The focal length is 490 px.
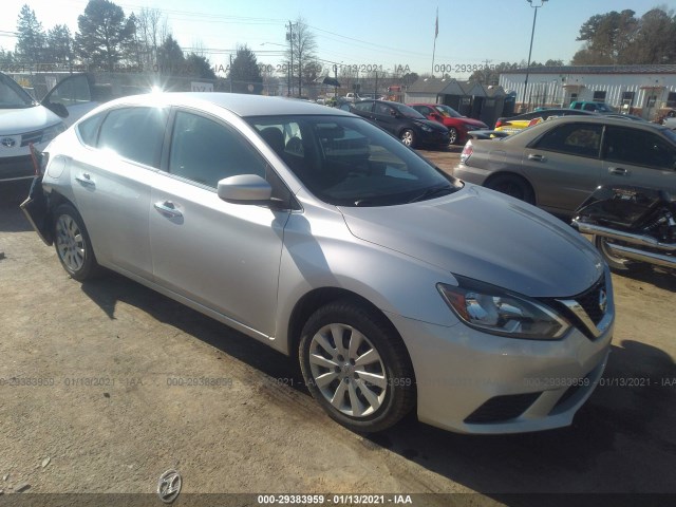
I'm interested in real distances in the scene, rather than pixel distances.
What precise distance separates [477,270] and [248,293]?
131 centimetres

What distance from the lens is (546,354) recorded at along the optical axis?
7.13 feet

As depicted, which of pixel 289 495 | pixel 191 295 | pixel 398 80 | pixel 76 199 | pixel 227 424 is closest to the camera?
pixel 289 495

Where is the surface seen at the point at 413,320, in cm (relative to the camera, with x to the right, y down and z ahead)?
(34, 30, 222)

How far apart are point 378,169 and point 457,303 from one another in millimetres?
1423

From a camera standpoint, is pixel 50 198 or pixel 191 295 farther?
pixel 50 198

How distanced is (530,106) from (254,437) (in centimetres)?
5063

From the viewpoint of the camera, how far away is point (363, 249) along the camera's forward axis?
7.91ft

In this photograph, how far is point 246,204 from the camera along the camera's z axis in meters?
2.79

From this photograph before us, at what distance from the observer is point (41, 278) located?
4.52 meters

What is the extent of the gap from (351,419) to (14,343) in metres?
2.47

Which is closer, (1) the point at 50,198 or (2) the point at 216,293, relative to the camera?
(2) the point at 216,293

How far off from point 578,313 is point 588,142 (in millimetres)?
4851

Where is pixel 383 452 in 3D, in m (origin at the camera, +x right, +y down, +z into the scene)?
(0.23, 1.01, 2.49)

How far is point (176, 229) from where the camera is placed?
10.4 ft

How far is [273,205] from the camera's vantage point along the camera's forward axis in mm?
2738

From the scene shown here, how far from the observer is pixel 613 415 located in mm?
2846

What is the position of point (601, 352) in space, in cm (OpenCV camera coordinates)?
(132, 49, 246)

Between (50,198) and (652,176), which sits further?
(652,176)

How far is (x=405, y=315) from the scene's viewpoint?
2232 millimetres

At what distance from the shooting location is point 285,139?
3121mm

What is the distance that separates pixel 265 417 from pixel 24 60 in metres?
61.8

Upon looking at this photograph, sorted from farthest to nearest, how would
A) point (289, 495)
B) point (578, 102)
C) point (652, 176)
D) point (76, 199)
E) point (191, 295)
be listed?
point (578, 102)
point (652, 176)
point (76, 199)
point (191, 295)
point (289, 495)
